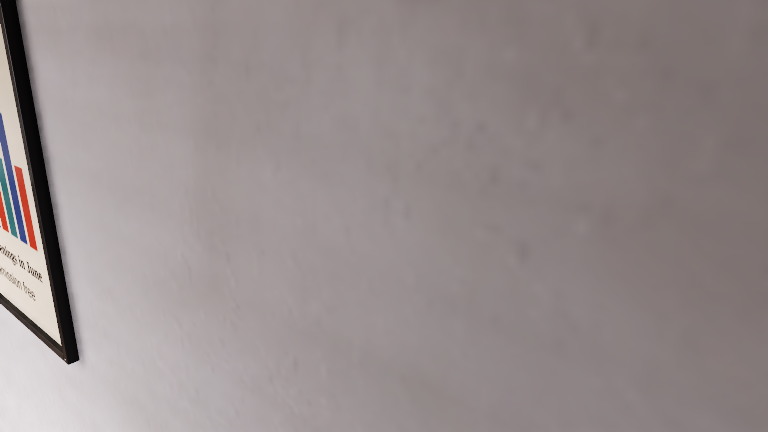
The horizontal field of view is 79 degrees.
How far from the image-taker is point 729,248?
249 millimetres

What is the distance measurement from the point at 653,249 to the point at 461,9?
0.632 ft

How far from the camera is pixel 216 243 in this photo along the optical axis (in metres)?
0.54

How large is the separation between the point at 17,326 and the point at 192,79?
1040 millimetres

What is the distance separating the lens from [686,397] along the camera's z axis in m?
0.28

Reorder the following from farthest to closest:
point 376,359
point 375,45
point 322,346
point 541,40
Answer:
point 322,346 → point 376,359 → point 375,45 → point 541,40

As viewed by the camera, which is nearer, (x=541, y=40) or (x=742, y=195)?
(x=742, y=195)

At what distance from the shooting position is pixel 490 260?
336mm

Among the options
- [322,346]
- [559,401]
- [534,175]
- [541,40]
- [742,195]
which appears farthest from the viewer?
[322,346]

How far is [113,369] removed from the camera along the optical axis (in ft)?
2.71

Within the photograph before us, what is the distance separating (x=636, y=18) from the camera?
0.25 metres

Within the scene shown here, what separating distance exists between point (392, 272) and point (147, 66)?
39.3 cm

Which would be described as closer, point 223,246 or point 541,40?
point 541,40

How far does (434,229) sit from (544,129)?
0.11 m

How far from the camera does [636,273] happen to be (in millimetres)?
280

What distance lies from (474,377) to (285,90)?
0.968 feet

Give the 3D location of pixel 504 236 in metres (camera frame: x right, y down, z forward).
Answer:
(0.085, 0.014, 0.325)

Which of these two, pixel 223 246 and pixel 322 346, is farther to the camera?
pixel 223 246

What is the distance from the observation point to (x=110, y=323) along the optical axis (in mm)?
786

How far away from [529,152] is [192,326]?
510mm

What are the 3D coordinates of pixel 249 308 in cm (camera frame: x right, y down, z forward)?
(-15.4, 10.6, 53.1)

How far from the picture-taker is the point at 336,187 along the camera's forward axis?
0.41 m

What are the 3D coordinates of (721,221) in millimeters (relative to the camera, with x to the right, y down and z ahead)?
(181, 3, 249)
